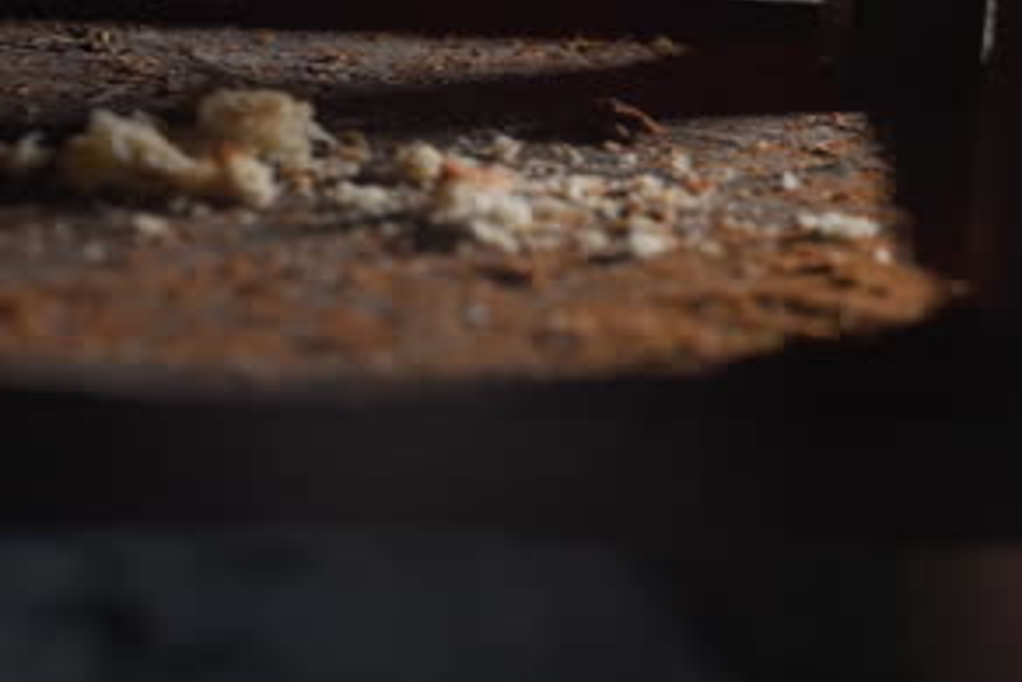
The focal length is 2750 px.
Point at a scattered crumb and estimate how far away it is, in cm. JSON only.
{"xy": [131, 159], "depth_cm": 42.7}
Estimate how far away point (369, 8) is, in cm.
58.1
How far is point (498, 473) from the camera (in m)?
0.326
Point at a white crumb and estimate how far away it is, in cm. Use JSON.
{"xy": [260, 124], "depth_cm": 44.8}
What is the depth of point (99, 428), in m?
0.323
